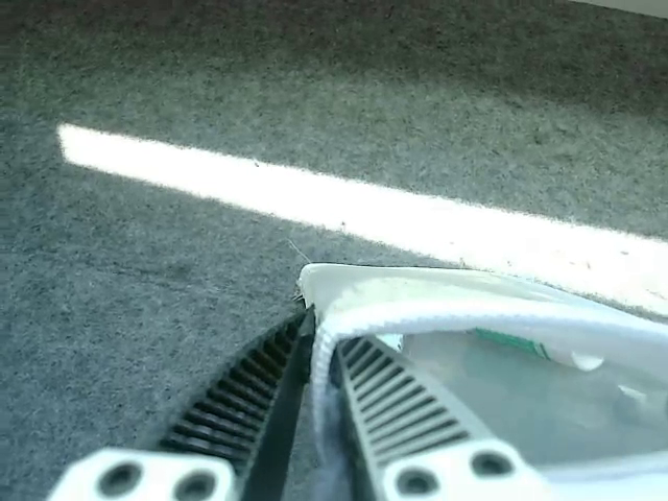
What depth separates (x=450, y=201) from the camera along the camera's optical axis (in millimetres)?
325

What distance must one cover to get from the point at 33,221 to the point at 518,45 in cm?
37.5

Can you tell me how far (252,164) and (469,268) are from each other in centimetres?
16.4

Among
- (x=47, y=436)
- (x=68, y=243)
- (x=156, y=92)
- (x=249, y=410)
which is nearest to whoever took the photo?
(x=249, y=410)

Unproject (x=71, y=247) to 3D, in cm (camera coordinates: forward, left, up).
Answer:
(30.7, 17.1, 0.2)

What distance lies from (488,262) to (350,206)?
99 millimetres

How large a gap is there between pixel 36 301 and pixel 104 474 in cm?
27.0

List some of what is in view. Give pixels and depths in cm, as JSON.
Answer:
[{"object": "pouch", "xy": [448, 312], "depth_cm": 11.2}]

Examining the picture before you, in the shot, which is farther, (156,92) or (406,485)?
(156,92)

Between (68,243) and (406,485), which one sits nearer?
(406,485)

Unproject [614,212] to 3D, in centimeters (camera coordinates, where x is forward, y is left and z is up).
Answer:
(32.6, -19.3, 2.6)

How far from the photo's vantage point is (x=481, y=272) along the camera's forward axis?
307 mm

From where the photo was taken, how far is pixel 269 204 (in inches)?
12.62

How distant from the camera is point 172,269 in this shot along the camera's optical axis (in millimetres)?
304

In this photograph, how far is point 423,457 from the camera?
0.076 m

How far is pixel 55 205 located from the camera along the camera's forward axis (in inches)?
12.47

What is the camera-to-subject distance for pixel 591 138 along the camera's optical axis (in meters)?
0.345

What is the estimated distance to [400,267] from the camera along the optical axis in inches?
11.80
